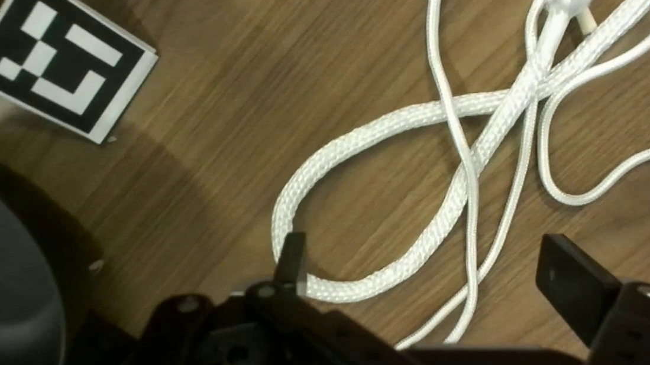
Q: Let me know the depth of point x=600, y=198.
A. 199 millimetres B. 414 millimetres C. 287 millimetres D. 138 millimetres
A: C
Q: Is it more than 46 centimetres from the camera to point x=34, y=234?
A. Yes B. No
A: B
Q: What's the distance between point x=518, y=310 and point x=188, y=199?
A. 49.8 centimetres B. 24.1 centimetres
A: B
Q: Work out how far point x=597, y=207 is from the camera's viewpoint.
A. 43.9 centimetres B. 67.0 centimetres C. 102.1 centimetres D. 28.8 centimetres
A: D
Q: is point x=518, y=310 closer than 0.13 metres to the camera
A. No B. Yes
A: A
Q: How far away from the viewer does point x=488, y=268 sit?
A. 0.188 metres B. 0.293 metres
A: B
